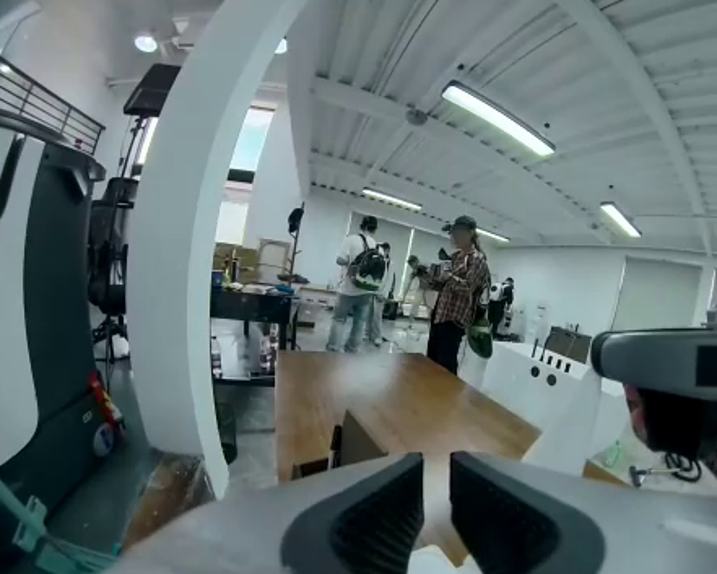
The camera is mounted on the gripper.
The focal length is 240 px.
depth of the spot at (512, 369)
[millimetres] The spot at (512, 369) sits about 2013 mm away.
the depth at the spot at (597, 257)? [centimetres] It's 333.6 cm away.
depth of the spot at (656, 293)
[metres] Around 2.242 m.
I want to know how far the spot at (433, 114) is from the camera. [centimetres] The spot at (433, 114) sits about 233.4 cm away.
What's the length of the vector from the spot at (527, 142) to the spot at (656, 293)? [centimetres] Around 372.2 cm, point to point.
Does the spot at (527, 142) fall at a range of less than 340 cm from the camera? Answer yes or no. yes
